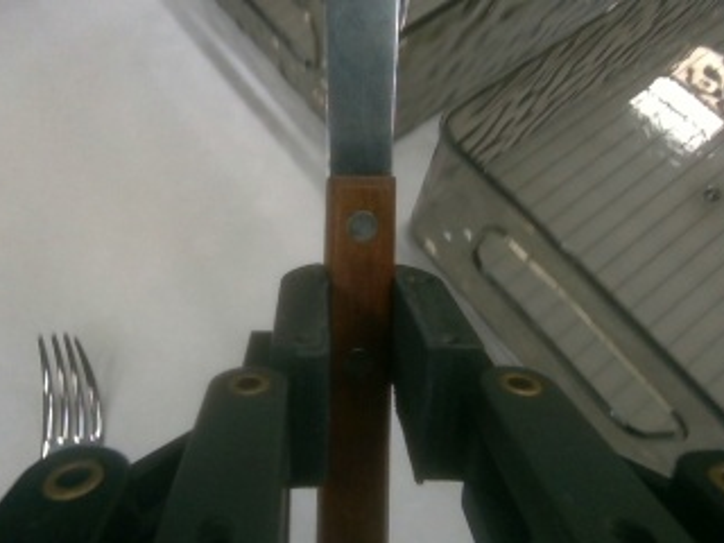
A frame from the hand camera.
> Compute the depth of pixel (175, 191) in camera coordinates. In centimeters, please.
23 cm.
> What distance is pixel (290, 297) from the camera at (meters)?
0.08 m.
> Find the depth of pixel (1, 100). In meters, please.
0.24 m.
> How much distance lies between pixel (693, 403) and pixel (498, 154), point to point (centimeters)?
14 cm.
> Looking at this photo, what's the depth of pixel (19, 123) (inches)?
9 in.
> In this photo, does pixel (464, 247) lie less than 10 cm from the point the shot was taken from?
No.
